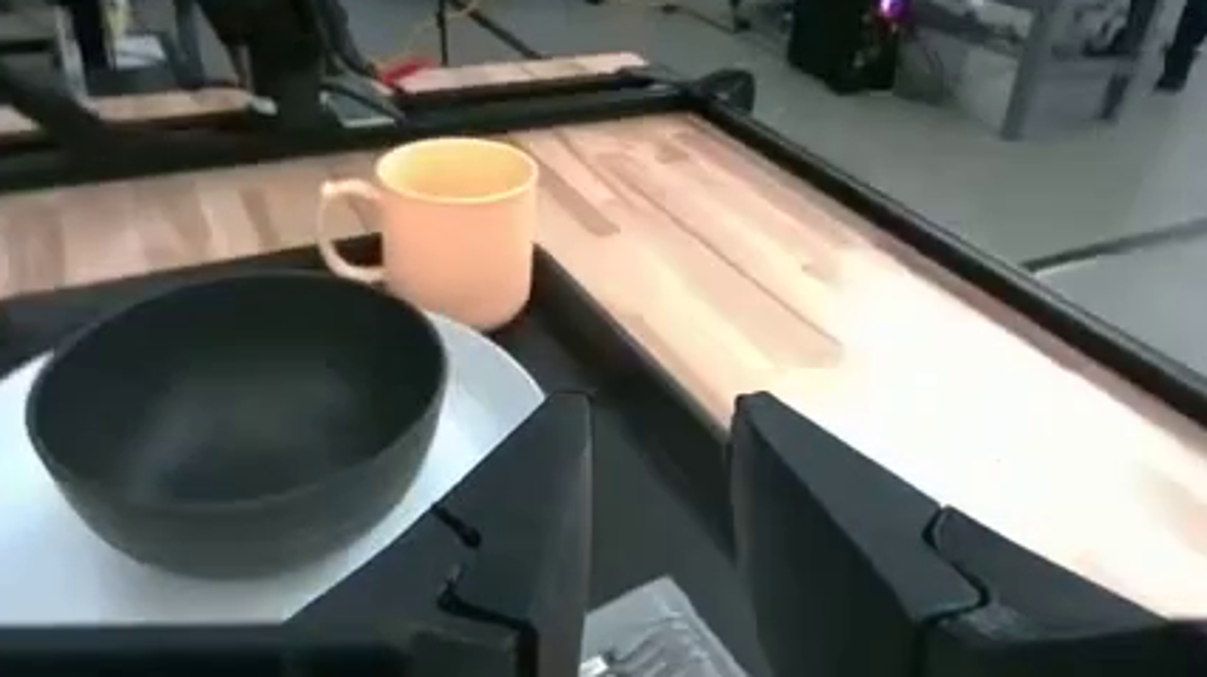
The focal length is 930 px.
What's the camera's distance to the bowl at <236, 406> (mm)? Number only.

400

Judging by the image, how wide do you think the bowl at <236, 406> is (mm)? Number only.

144

